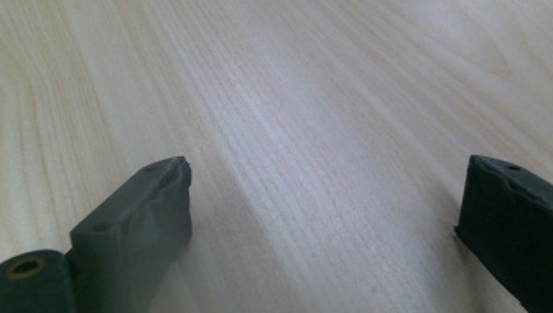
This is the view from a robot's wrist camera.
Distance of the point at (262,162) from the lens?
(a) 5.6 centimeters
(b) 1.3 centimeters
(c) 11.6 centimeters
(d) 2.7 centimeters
(c) 11.6 centimeters
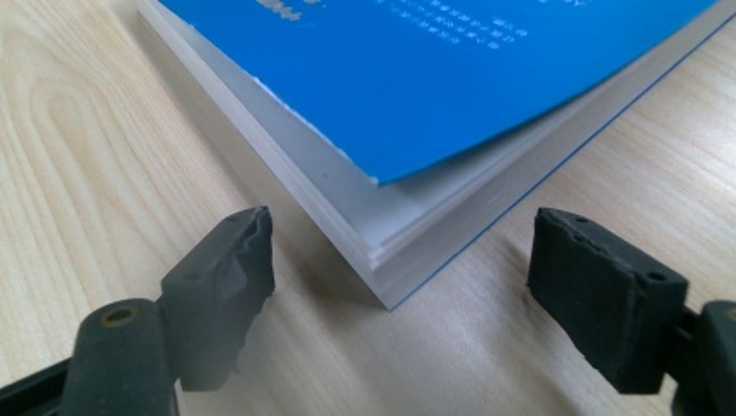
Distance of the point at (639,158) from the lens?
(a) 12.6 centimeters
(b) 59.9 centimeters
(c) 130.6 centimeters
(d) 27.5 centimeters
(a) 12.6 centimeters
